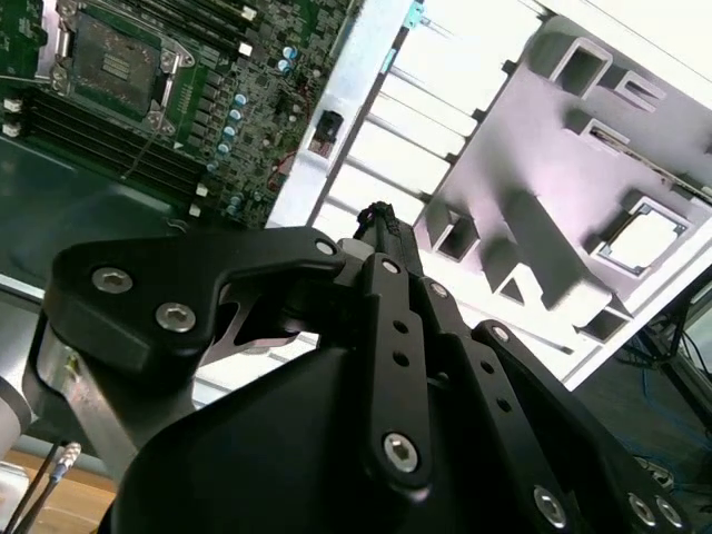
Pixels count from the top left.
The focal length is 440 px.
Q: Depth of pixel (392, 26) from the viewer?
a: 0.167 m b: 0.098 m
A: a
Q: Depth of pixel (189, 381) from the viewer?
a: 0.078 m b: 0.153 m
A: a
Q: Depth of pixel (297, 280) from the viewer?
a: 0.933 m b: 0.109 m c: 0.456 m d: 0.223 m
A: b
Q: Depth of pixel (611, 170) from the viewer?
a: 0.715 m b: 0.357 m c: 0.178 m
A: b
